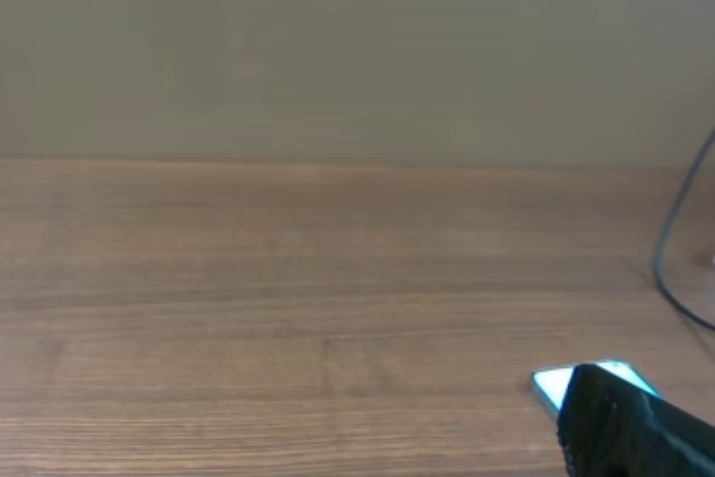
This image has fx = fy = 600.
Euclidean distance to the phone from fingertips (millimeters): 333
